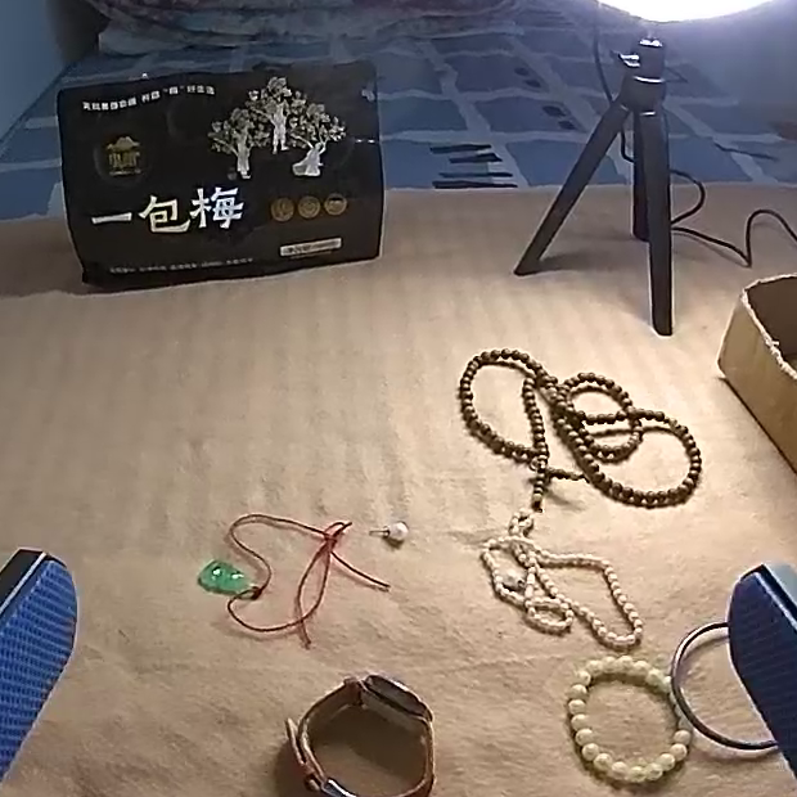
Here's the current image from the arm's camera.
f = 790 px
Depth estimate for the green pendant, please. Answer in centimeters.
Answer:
approx. 36.9 centimeters
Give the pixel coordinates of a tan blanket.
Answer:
(32, 428)
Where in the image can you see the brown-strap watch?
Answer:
(363, 746)
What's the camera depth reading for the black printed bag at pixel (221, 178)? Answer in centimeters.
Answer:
approx. 56.1 centimeters
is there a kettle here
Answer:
no
